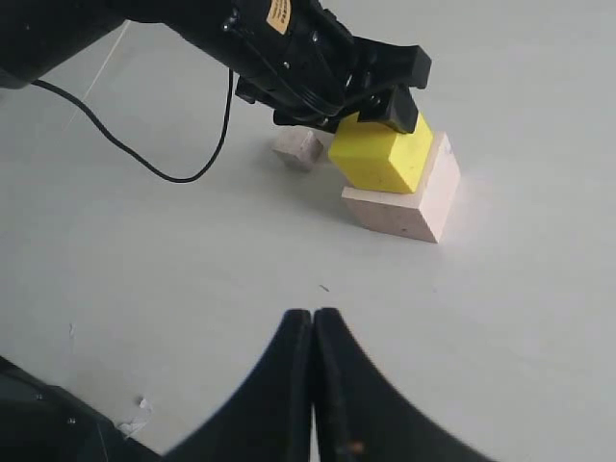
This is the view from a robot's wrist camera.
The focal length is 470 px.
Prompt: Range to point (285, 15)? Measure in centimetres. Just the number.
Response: 28.8

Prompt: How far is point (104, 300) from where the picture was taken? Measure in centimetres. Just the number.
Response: 64.9

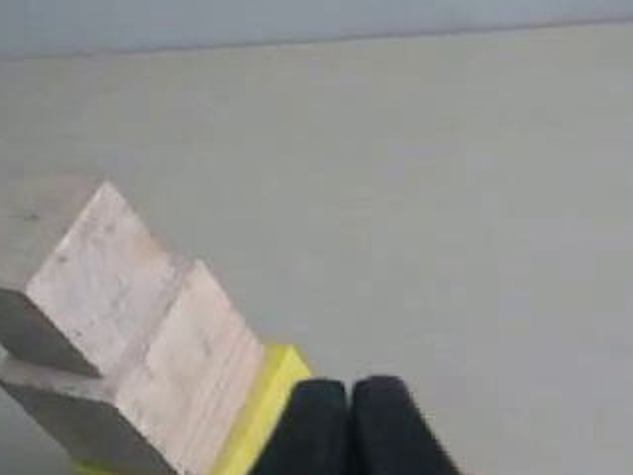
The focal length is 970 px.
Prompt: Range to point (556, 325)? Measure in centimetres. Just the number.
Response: 46.0

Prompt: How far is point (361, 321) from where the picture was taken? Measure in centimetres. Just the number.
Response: 50.9

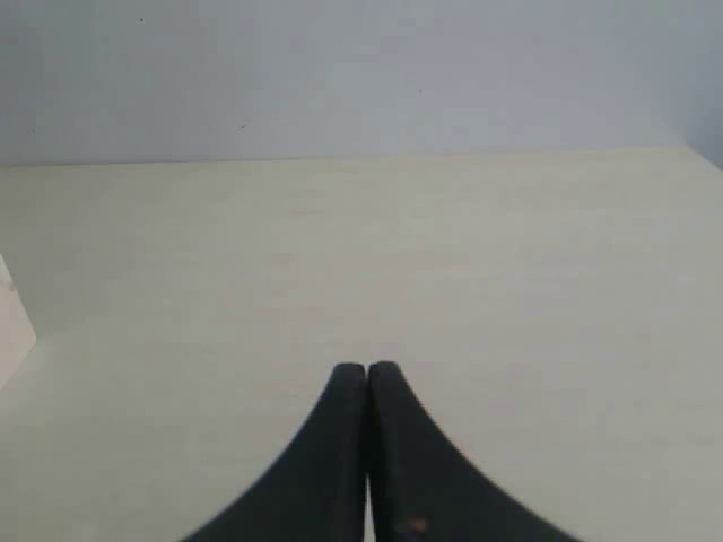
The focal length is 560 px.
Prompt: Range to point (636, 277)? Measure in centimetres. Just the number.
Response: 47.6

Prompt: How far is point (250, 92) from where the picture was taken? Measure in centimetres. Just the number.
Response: 65.3

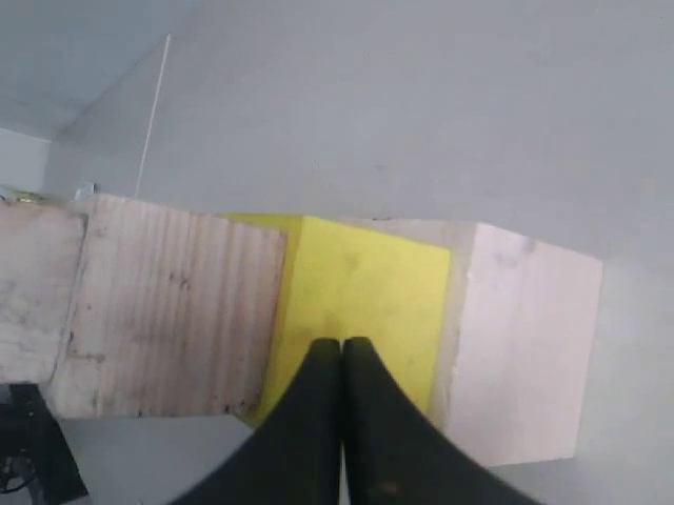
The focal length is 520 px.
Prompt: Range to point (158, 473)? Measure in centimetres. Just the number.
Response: 53.7

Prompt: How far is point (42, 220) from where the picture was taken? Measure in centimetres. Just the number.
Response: 11.4

